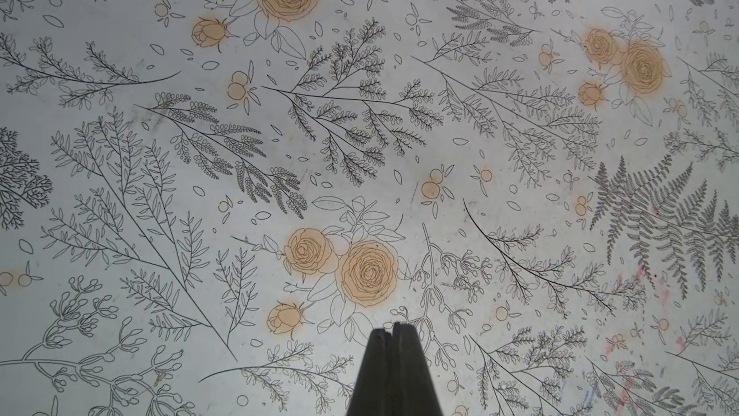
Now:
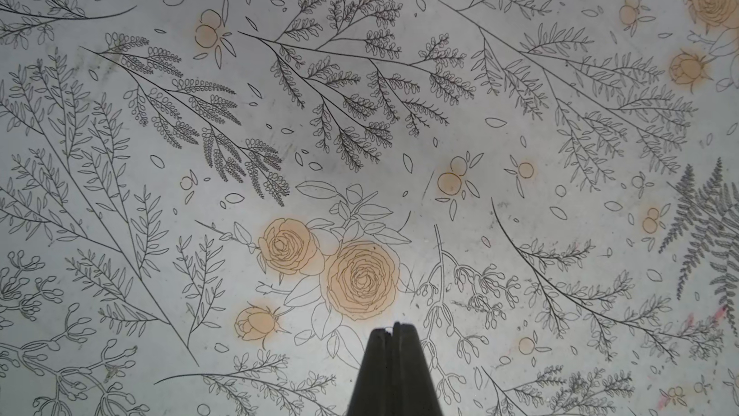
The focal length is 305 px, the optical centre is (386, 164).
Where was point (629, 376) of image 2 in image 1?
[581, 330]
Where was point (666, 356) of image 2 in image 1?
[606, 310]
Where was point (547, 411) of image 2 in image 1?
[523, 366]
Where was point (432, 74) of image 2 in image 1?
[410, 109]
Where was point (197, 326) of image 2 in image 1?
[235, 326]
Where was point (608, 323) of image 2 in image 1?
[560, 288]
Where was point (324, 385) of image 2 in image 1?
[344, 366]
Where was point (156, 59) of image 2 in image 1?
[197, 111]
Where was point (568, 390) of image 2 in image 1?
[537, 346]
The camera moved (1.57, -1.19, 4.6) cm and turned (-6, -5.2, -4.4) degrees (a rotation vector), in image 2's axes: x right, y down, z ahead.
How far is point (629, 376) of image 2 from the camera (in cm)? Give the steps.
In image 1: (581, 330)
Lens distortion: small, but non-square pixels can throw off triangulation
Depth by eye ≈ 17.2 cm
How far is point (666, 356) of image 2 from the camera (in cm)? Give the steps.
In image 1: (606, 310)
Lens distortion: small, but non-square pixels can throw off triangulation
Depth by eye ≈ 17.4 cm
